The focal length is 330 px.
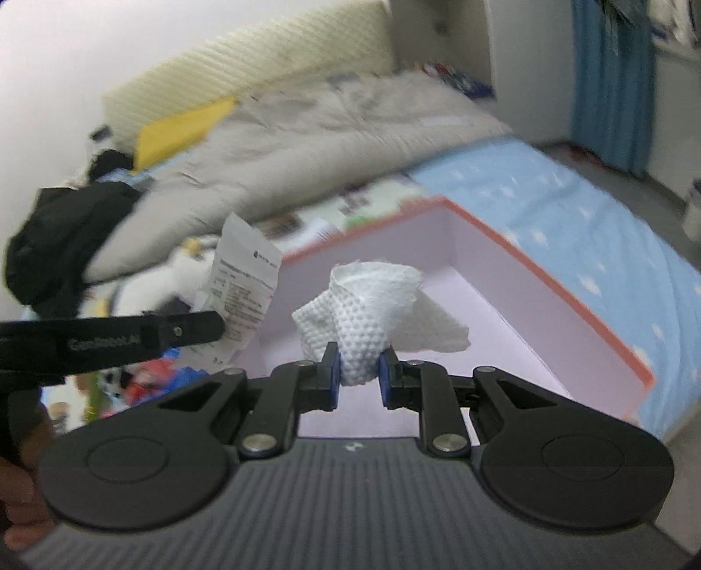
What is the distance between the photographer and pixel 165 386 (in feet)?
1.113

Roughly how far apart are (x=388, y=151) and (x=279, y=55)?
137.2 cm

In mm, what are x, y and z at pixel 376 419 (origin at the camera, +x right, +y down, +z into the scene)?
(21, 159, 325)

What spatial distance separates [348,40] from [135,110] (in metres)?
1.363

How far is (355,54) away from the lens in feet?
5.296

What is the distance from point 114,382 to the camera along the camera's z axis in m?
0.340

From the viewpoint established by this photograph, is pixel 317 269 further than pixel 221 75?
No

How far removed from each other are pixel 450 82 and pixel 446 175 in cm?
129.6

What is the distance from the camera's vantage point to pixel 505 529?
0.107 ft

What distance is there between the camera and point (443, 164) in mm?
740

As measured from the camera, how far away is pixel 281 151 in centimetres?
74.7

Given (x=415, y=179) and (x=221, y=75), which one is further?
(x=221, y=75)

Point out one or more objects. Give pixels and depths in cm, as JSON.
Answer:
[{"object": "crumpled white paper towel", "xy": [377, 303], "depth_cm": 13.5}]

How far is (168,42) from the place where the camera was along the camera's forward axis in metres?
1.336

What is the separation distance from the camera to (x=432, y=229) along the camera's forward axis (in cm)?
43.8

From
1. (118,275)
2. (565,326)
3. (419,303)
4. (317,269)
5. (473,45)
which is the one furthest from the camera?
(473,45)

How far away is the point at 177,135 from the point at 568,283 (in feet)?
6.031

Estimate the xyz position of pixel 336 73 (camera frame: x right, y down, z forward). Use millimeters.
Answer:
(-122, -1171, 1660)
